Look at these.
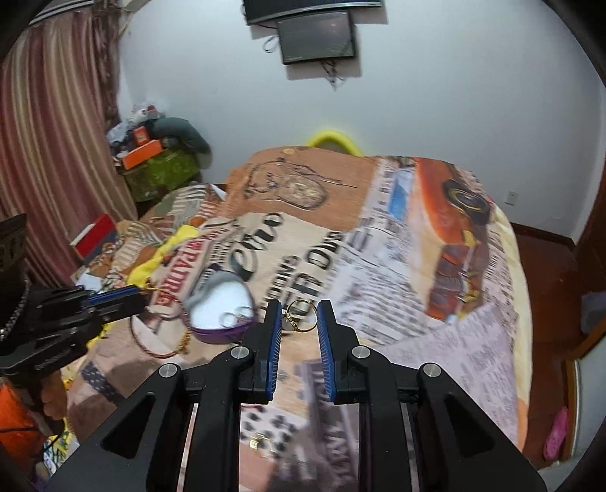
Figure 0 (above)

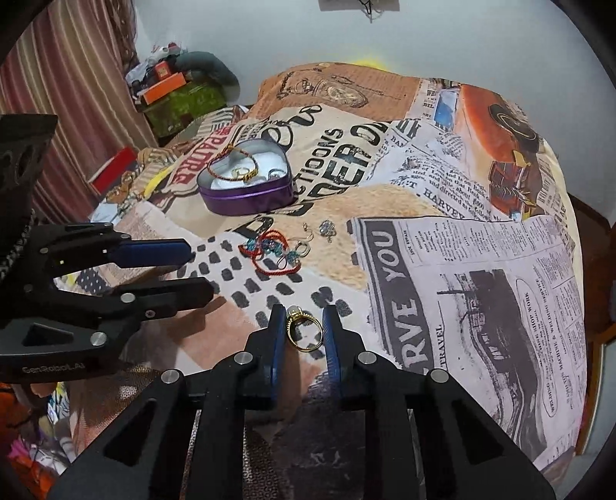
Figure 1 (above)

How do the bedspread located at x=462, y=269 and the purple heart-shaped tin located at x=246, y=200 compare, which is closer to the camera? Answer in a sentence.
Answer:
Pretty sure it's the bedspread.
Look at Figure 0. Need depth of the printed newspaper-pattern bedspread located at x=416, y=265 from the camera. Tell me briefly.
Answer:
37.0 centimeters.
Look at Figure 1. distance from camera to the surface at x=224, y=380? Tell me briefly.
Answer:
6.6 centimeters from the camera.
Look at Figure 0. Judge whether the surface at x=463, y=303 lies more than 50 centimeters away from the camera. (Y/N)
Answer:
N
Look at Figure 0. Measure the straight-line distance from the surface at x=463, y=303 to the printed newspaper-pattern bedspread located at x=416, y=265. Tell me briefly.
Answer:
~11.6 centimeters
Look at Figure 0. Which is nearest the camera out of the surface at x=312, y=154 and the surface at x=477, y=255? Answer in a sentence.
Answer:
It looks like the surface at x=477, y=255 is nearer.
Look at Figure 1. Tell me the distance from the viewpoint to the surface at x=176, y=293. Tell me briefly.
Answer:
Roughly 11.0 centimeters from the viewpoint.
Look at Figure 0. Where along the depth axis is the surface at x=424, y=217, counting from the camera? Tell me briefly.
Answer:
50.0 centimeters, roughly.
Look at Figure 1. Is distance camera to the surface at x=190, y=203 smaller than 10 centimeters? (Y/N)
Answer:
N
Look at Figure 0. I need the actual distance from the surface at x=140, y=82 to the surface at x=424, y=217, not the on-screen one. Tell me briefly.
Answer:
Close to 223.6 centimeters.
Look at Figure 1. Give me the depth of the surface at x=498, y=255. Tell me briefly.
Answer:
Close to 16.3 centimeters.
